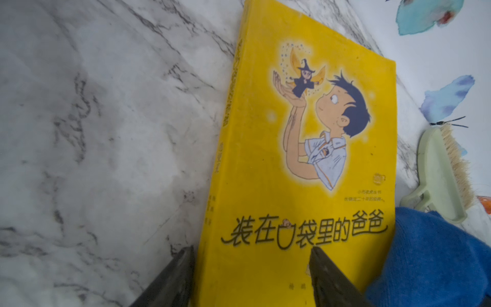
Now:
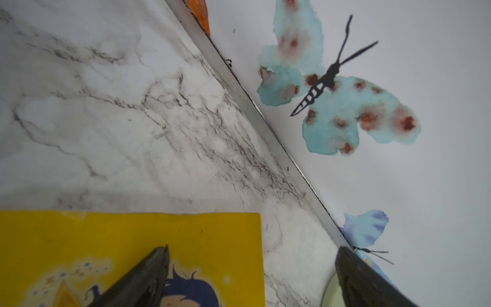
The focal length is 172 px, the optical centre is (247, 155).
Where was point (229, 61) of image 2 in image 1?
out of view
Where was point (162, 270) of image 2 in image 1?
on the gripper
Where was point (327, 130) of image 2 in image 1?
[427, 4]
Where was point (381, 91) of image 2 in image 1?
out of view
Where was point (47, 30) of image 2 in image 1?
out of view
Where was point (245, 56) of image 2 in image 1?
out of view
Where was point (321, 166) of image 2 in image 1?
[411, 47]
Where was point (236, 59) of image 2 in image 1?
out of view
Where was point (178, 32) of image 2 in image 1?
out of view
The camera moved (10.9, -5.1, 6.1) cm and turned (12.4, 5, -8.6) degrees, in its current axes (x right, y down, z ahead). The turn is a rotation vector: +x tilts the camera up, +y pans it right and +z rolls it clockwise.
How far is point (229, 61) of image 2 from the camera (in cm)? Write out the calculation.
Same point in image 1: out of view, so can't triangulate
Depth ≈ 15.9 cm
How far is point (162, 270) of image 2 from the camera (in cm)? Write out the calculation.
Same point in image 1: it moves with the camera, so can't triangulate
Depth ≈ 8.8 cm
